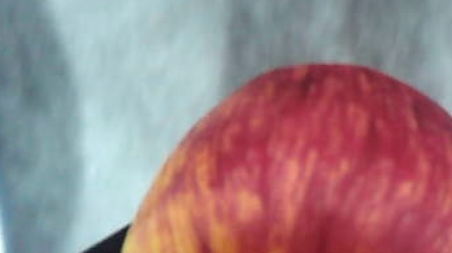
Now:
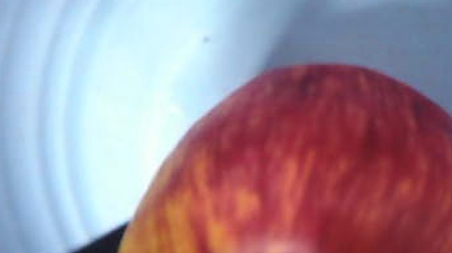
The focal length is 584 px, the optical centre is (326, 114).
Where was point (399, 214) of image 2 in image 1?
moved
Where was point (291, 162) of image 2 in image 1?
moved
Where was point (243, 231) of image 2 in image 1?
moved
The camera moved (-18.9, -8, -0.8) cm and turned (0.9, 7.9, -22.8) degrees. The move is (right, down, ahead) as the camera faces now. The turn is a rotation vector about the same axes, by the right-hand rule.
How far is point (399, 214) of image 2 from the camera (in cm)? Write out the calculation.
Match in image 1: it moved, so can't triangulate
Estimated depth: about 8.1 cm
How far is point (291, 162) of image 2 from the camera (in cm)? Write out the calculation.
Match in image 1: it moved, so can't triangulate
Estimated depth: about 8.3 cm
